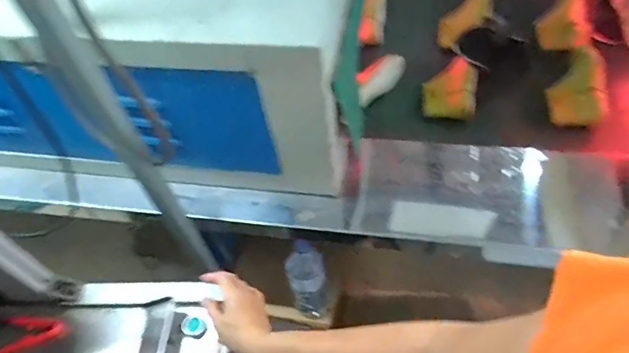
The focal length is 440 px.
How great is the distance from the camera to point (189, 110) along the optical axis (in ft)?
2.382

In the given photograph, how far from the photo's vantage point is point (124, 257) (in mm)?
1569

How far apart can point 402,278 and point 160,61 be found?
1.116m

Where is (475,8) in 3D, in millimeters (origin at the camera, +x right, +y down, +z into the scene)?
(435, -457, 1192)

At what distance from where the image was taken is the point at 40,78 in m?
0.736

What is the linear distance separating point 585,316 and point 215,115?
0.613 metres

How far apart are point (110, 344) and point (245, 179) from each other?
361mm

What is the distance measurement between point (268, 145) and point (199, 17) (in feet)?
0.832

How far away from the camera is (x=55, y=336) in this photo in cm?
60.1

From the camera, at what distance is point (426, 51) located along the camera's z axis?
1389mm

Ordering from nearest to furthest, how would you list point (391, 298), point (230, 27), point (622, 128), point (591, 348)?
point (591, 348), point (230, 27), point (622, 128), point (391, 298)

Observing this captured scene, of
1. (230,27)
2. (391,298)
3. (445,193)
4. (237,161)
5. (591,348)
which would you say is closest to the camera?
(591,348)

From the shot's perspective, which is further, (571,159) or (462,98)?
(462,98)

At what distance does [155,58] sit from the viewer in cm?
63.0

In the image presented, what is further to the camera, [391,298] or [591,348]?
[391,298]

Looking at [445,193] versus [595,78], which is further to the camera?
[445,193]

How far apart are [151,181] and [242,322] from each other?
293 millimetres

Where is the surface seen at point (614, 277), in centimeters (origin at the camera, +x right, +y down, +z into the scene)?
(15.9, 5.4, 23.3)

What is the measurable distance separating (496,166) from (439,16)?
0.799 metres

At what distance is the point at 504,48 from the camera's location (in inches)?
38.92

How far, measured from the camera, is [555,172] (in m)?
0.985

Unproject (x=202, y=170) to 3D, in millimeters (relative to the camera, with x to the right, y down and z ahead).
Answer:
(-214, -12, 837)

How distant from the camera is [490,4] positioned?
45.31 inches
